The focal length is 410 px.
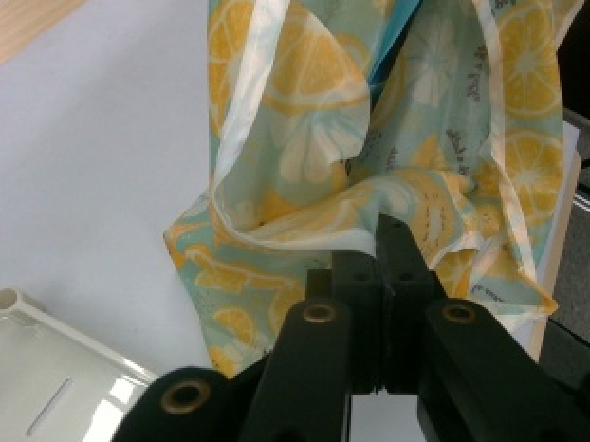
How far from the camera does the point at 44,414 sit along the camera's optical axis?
10.34 inches

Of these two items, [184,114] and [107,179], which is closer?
[107,179]

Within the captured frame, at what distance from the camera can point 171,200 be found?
33.5 centimetres

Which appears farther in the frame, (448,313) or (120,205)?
(120,205)

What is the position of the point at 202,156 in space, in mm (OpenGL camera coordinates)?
(-78, 54, -355)

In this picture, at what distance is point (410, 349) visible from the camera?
79mm

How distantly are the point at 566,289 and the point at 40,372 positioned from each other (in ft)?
4.32

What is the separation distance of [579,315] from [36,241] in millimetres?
1333

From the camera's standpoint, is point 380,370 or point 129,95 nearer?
point 380,370

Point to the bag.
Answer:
(323,137)

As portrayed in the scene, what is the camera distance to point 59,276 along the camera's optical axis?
0.30 meters

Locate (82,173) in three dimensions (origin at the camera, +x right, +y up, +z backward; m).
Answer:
(-0.164, 0.037, -0.332)

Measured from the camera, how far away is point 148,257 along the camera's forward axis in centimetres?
31.3

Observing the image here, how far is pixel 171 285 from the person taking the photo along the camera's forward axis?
308 mm

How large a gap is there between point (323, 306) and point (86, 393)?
0.843 feet

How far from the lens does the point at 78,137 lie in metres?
0.34

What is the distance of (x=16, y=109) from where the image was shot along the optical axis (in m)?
0.34

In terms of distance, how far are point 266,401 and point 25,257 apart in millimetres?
307
